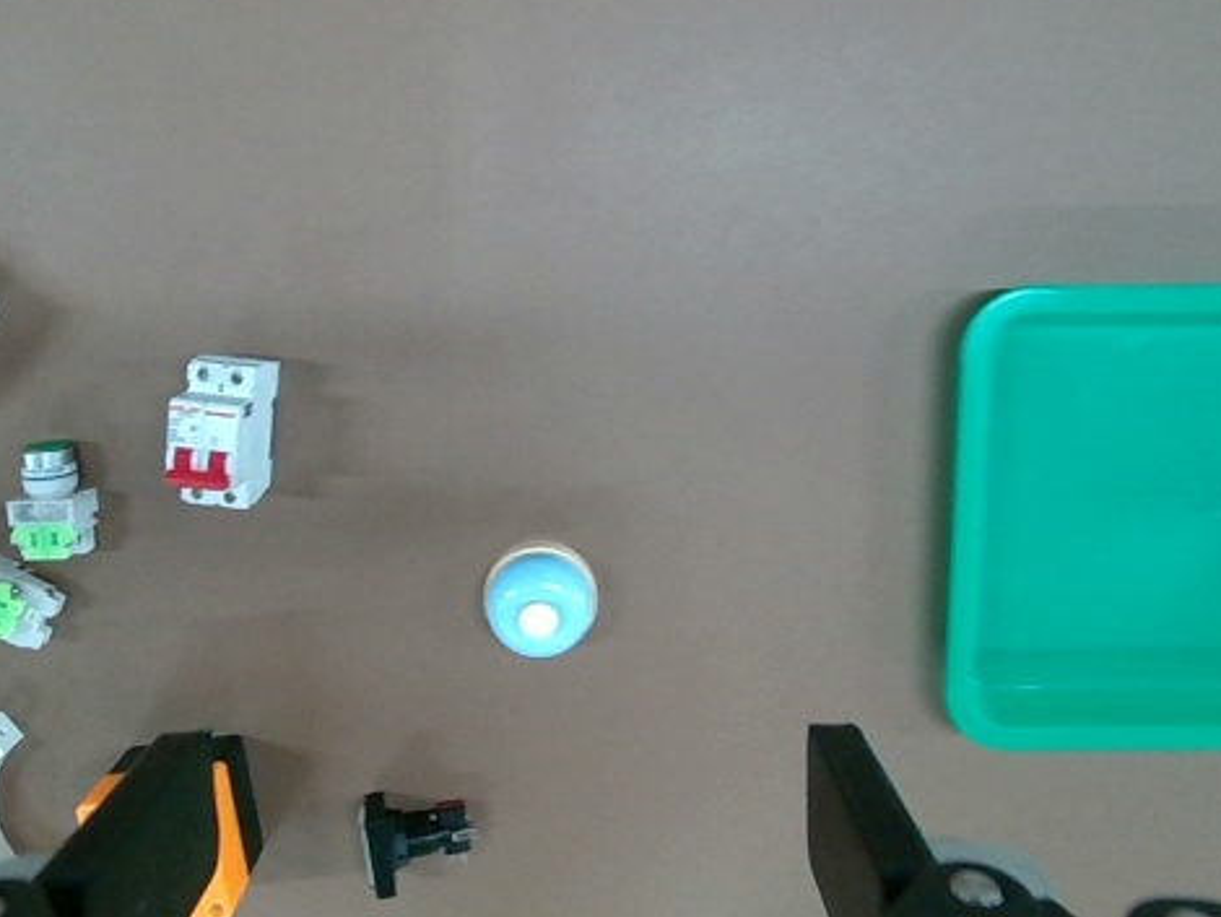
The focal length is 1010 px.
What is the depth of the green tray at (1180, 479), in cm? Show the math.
Physical span ≈ 26.5 cm
Edge pixels: (1174, 287), (1174, 746)
Span in the image = 746 - 287 = 459 px
Depth = focal length · physical span / span in the image = 1010 · 26.5 / 459 = 58.3 cm
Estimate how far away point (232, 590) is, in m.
0.587
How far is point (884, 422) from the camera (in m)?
0.570
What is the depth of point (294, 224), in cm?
55.5
